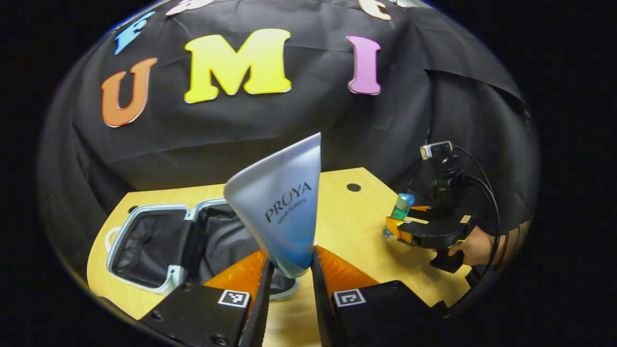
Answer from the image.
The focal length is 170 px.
Question: How far is the wooden table at pixel [349, 222] beyond the white-to-blue squeeze tube at pixel [283, 206] as seen from the camera?
Answer: 35 cm

Question: How far is point [348, 114] beyond point [332, 83] as seen from the camera?
Answer: 8 cm

Question: How far is point [335, 196] beyond the open suitcase at pixel [169, 245] as seen from the camera?
Answer: 29 cm

Question: How far is point [430, 106] beyond point [328, 299] as seen from the camera?
Answer: 62 cm

Question: How far is point [319, 230] beyond point [196, 267] as seen from the camera?
Answer: 16 cm

Question: Measure the straight-line distance from the open suitcase at pixel [169, 245] to point [335, 196].
Answer: 50 cm

